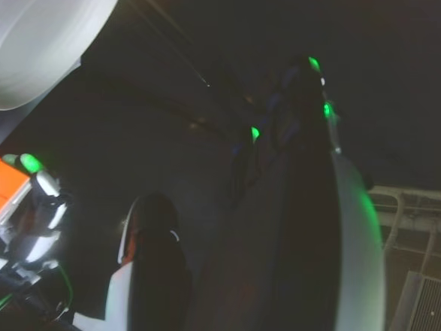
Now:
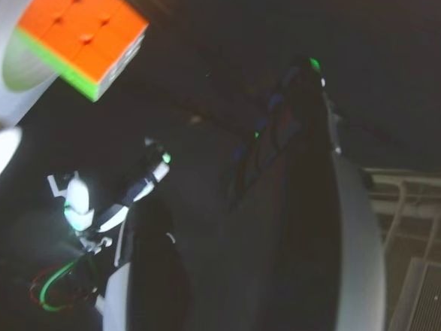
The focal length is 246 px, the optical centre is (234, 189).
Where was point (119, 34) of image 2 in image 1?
moved
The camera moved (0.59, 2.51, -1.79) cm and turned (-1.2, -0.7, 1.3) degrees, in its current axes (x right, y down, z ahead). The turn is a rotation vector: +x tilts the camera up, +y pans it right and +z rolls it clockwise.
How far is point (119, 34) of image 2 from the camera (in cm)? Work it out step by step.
Match in image 1: it moved, so can't triangulate
Depth ≈ 27.9 cm
